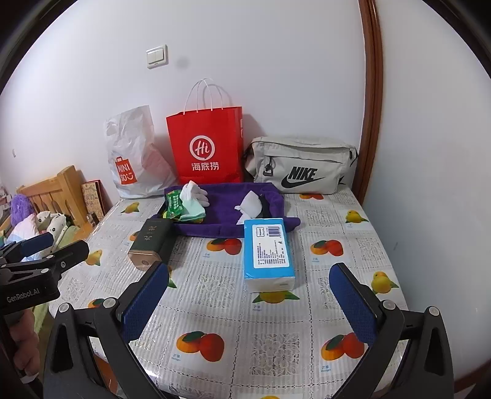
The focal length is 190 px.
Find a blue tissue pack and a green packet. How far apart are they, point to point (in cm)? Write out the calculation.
Blue tissue pack: at (268, 266), depth ≈ 32.3 cm
Green packet: at (174, 209), depth ≈ 48.9 cm
Offset in the image plane ≈ 25.8 cm
Depth offset = 48.9 - 32.3 = 16.6 cm
Straight-line distance = √(offset in the image plane² + depth offset²) = √(25.8² + 16.6²) = 30.7 cm
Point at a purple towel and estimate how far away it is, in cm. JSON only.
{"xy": [226, 195], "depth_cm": 61.0}
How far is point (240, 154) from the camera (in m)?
0.619
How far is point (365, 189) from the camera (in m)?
0.708
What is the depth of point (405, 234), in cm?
44.8
